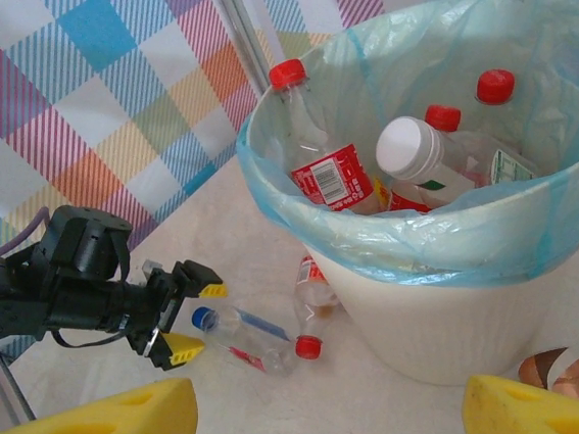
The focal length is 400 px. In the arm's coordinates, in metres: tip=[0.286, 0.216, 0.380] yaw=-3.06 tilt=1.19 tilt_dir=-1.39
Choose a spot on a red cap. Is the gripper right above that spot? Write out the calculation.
Red cap: pixel (495, 86)
Spot straight below the gripper: below the picture
Offset right in the picture ~ 0.126 m
Offset up in the picture ~ 0.296 m
Picture right, in the arm's axes = (cos(yaw), sin(yaw)) = (cos(-3.06), sin(-3.06)) = (-0.997, -0.082)
Picture up, in the arm's axes = (-sin(yaw), cos(yaw)) = (0.082, -0.997)
Move = offset right * picture right + offset up * picture up = 0.126 * (-0.997, -0.082) + 0.296 * (0.082, -0.997) = (-0.101, -0.305) m
Goal = tip + move = (0.286, 0.216) + (-0.101, -0.305) = (0.185, -0.089) m
Length of the move = sqrt((-0.101)**2 + (-0.305)**2) = 0.321 m
Lined up (within 0.02 m)? 0.321 >= 0.02, so no
